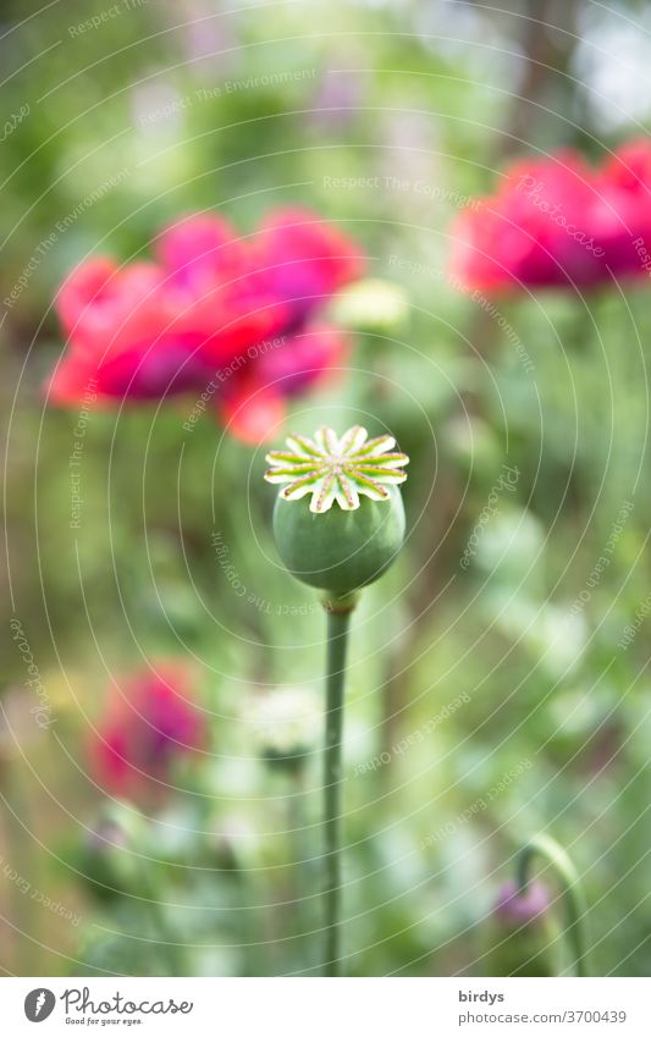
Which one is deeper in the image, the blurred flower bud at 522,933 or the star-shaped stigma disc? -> blurred flower bud
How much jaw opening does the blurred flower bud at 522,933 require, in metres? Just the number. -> 0.020
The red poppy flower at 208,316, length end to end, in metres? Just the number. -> 0.097
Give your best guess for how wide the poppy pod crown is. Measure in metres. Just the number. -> 0.028
